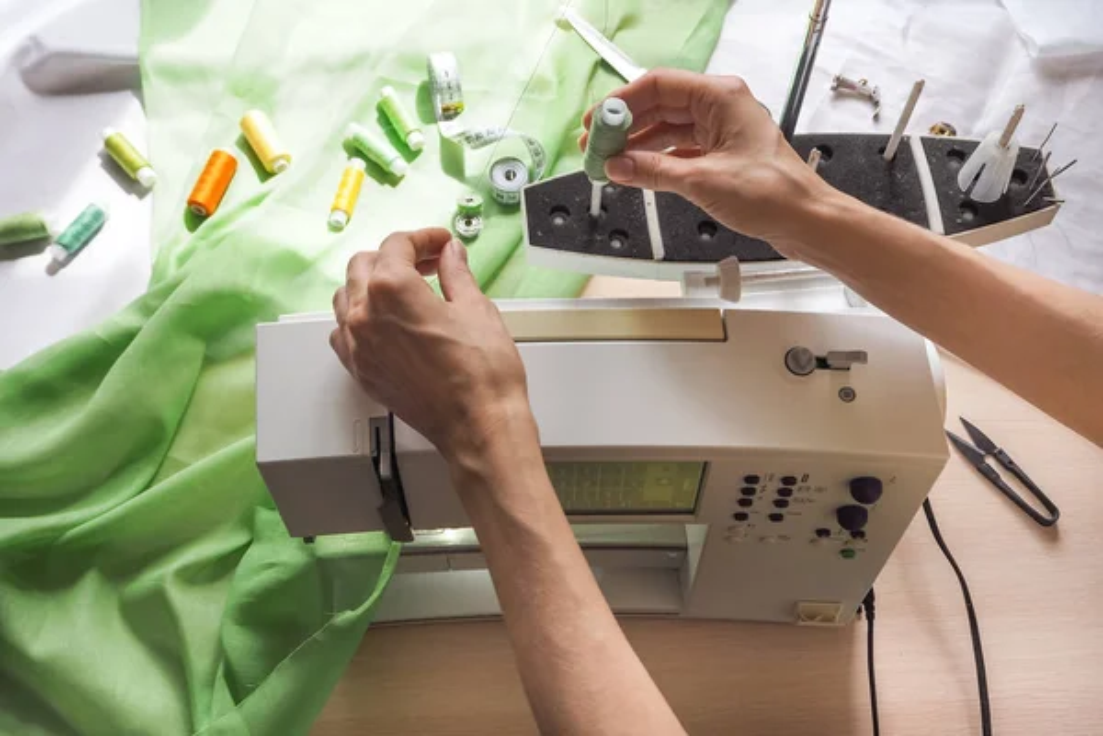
Input: open gripper how much for the orange thread spool seen at 212,183? Roughly is fine.
Output: about 23 mm
Input: Need the farther of the white sewing machine body and the yellow thread spool seen at 346,194 from the camera.
Output: the yellow thread spool
Input: i need the depth for the metal tool seen at 995,477
Roughly is fine.
Output: about 923 mm
Input: Grasp planning: width of the green thread spool seen at 607,137? Roughly is fine.
Output: about 22 mm
Input: In this picture, how far from the camera is the green thread spool seen at 607,137? Roughly is fine.
Output: about 758 mm
Input: Would you mind estimating how wide the metal tool seen at 995,477 is? Roughly is fine.
Output: about 22 mm
Input: What depth would a depth sensor at the camera report for the orange thread spool seen at 212,183? Roughly is fine.
Output: about 1029 mm
